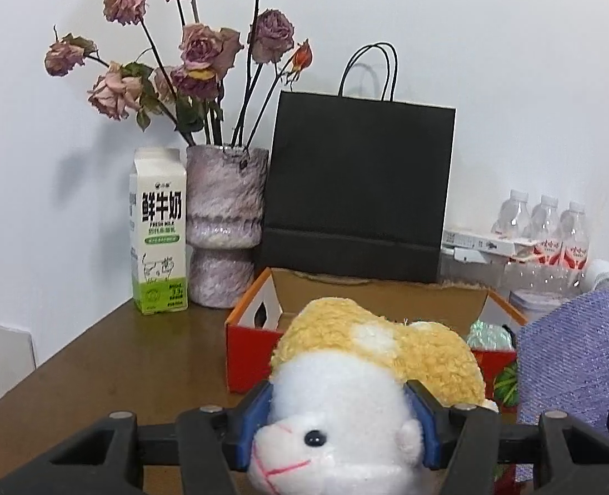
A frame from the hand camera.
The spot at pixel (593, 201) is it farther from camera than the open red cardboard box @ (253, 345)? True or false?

True.

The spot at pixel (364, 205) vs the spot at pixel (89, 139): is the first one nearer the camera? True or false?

True.

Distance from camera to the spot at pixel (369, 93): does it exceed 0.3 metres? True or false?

True.

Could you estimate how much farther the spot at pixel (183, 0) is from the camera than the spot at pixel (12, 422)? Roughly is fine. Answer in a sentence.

The spot at pixel (183, 0) is farther by 0.37 metres.

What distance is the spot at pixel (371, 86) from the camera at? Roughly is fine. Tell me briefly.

Roughly 0.65 metres from the viewpoint.

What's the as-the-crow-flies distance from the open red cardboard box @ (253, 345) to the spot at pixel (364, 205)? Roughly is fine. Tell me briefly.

roughly 0.29 metres

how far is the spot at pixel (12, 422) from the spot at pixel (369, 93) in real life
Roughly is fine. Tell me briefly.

approx 0.67 metres

